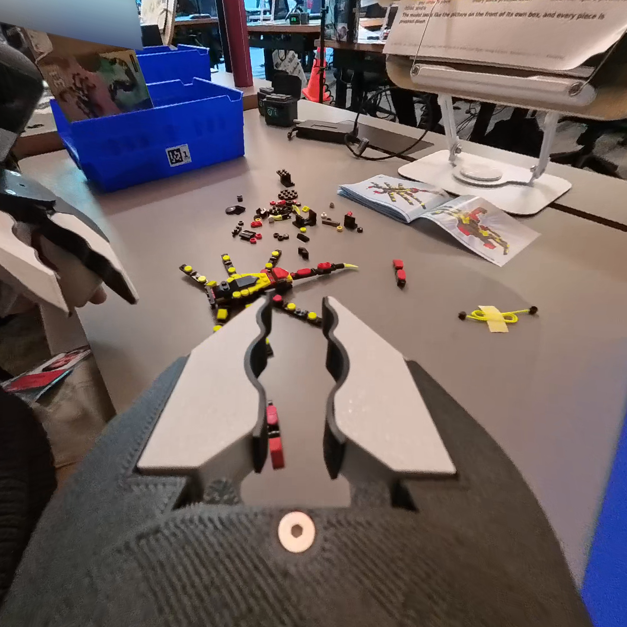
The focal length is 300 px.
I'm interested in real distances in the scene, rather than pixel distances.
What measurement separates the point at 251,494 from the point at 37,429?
0.663ft

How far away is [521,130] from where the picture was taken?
179.8 centimetres

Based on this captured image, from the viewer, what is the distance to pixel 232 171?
55.6 centimetres

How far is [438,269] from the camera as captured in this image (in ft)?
1.145

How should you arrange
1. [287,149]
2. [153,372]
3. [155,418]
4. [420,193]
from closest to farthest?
[155,418] → [153,372] → [420,193] → [287,149]

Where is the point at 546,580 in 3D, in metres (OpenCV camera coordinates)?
(0.037, 0.043, 0.048)

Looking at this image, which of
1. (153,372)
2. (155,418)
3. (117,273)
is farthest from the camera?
(153,372)

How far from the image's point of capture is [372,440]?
0.226 ft

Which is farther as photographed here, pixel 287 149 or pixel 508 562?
pixel 287 149

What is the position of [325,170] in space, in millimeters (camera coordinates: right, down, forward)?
(18, -255, 553)

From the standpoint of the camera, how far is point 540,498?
186 mm

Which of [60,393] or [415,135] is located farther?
[415,135]

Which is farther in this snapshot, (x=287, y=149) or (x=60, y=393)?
(x=287, y=149)

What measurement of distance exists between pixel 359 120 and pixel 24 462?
877 mm

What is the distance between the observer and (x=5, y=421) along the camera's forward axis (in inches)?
8.41

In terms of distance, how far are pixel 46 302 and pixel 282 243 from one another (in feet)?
0.852

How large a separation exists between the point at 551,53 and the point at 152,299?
492mm

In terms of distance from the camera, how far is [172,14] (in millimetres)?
969

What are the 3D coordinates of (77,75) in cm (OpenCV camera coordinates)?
(-36.5, -36.4, 45.7)

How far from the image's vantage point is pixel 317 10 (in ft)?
10.248

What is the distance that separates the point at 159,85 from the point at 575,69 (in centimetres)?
67.8

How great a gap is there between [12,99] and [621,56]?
51.7cm

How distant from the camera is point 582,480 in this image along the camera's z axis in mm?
194
